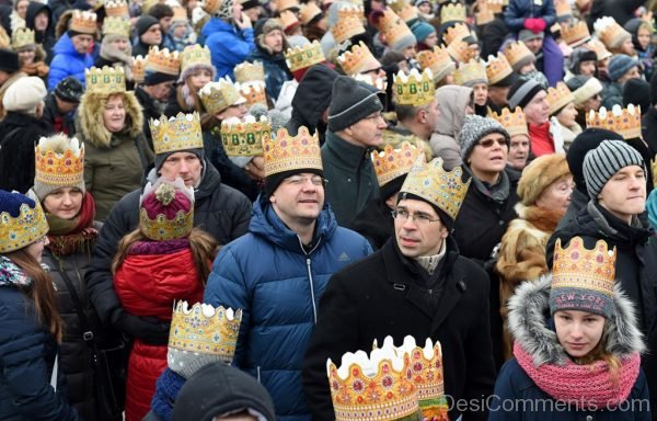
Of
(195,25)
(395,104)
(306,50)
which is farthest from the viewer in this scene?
(195,25)

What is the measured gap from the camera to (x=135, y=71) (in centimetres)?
1179

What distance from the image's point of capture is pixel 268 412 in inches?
130

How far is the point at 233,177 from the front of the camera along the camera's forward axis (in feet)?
26.3

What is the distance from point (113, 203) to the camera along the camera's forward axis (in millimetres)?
8203

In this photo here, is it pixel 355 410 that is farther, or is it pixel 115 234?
pixel 115 234

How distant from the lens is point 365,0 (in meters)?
15.6

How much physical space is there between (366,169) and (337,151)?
0.21 m

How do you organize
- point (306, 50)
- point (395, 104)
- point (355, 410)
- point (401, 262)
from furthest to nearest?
1. point (306, 50)
2. point (395, 104)
3. point (401, 262)
4. point (355, 410)

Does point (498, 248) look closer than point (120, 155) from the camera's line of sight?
Yes

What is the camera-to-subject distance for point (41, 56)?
43.7 ft

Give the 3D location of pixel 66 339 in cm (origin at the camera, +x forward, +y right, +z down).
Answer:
(606, -140, 69)

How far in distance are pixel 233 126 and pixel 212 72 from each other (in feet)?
7.34

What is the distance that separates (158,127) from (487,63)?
16.2 feet

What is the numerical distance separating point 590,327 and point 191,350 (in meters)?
1.65

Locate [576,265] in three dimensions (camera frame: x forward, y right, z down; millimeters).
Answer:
(4598, 1005, 224)

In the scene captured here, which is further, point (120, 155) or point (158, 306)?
point (120, 155)

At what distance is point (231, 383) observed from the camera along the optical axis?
330cm

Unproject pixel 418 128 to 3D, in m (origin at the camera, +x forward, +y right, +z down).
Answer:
(7.96, 0.63, -0.57)

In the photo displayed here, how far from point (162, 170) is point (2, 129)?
8.45 ft

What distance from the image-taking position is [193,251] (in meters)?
5.91

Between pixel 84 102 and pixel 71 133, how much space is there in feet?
5.25

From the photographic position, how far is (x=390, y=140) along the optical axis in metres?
7.42
